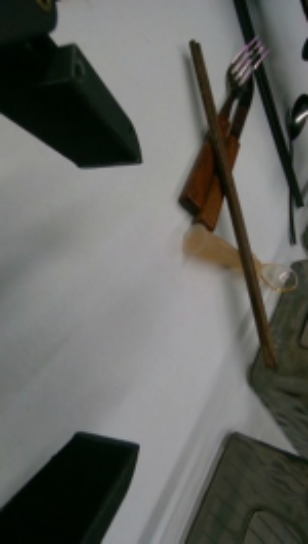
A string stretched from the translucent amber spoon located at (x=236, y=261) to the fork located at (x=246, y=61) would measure two hundred seven millimetres.
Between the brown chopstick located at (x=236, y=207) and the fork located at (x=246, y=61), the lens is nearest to the brown chopstick.
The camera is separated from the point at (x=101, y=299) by one hundred forty-five millimetres.
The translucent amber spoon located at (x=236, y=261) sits two hundred seven millimetres from the camera.
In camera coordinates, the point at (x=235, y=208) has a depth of two hundred one millimetres.
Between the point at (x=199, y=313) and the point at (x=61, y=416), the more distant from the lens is the point at (x=199, y=313).
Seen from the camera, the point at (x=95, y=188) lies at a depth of one hundred fifty-one millimetres.
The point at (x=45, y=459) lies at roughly one hundred eighteen millimetres from the camera.
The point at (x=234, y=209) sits two hundred one millimetres from the camera.
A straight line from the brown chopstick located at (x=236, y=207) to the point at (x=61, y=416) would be one hundred seventy millimetres long.
